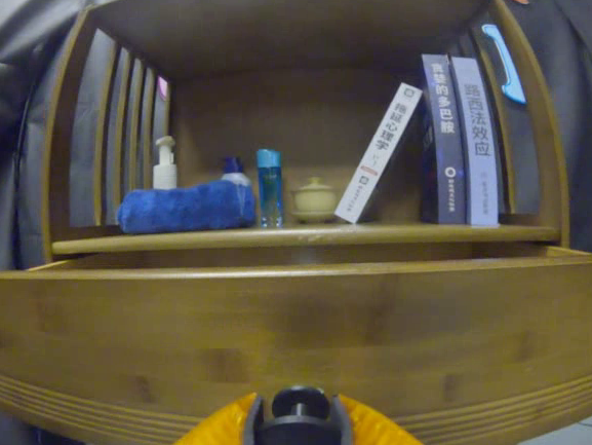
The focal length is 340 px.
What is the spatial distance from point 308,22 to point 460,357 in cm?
54.7

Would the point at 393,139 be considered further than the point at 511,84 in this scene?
No

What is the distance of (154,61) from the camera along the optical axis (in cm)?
52.4

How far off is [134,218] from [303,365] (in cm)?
29.6

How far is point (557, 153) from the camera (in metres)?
0.27

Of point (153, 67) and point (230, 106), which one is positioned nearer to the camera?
point (153, 67)

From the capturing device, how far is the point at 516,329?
0.494 feet

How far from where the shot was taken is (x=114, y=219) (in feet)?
1.41

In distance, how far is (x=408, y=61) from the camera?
58.3cm

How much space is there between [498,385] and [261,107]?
646 mm

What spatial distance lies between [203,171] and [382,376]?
0.57 m

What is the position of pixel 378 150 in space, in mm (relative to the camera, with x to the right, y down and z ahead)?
(113, -118, 455)

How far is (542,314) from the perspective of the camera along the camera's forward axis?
15.0 centimetres

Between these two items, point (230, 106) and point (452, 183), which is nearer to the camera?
point (452, 183)

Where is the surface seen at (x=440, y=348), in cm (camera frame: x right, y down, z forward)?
(7.6, 7.3, 15.2)

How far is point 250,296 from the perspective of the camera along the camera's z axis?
0.517ft

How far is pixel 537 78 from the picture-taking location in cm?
27.2
